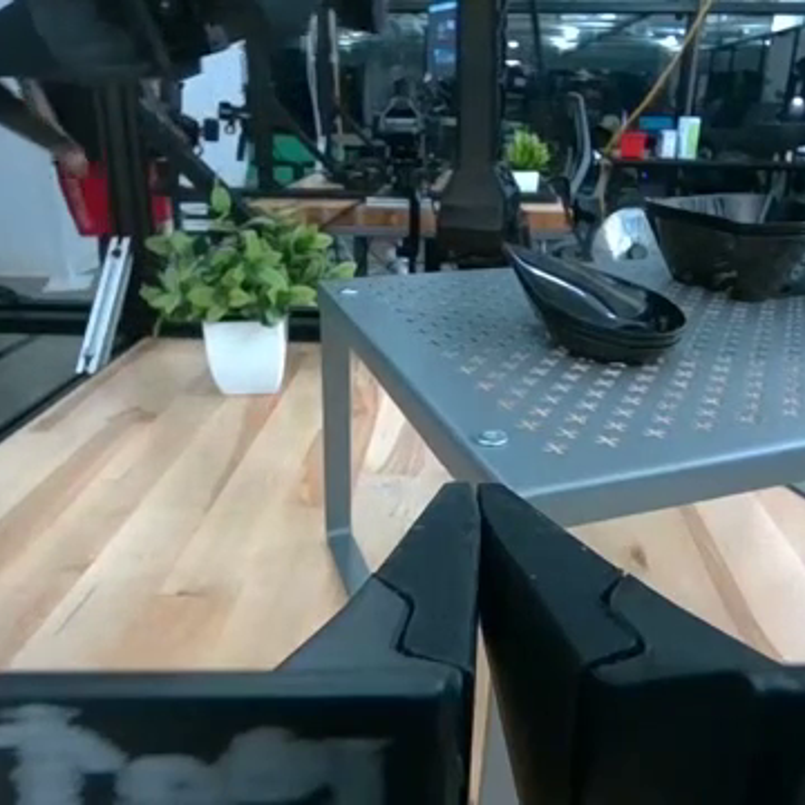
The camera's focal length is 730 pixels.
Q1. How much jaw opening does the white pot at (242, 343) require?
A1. approx. 2.3 inches

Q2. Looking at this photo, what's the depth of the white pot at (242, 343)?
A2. approx. 22.4 inches

